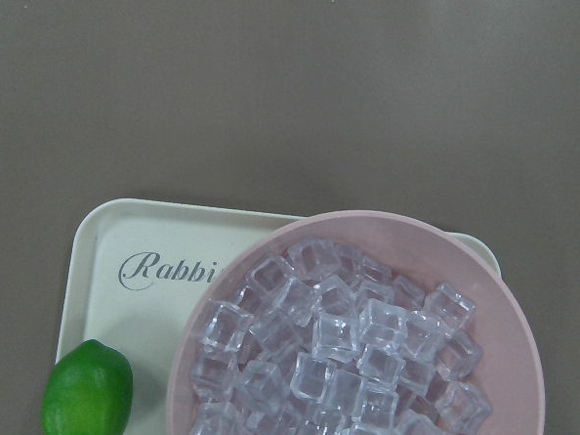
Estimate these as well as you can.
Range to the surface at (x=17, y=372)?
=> 0.310 metres or so.
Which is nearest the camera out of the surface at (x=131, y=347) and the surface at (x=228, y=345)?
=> The surface at (x=228, y=345).
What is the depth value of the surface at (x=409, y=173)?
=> Close to 0.354 metres.
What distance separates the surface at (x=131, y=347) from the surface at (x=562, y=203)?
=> Just about 0.350 metres.
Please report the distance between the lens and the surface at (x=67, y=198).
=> Roughly 0.324 metres from the viewpoint.
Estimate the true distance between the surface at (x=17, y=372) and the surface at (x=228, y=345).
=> 0.163 metres
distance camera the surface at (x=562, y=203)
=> Close to 0.366 metres.
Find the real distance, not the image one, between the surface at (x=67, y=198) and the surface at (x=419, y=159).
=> They're about 0.264 metres apart.
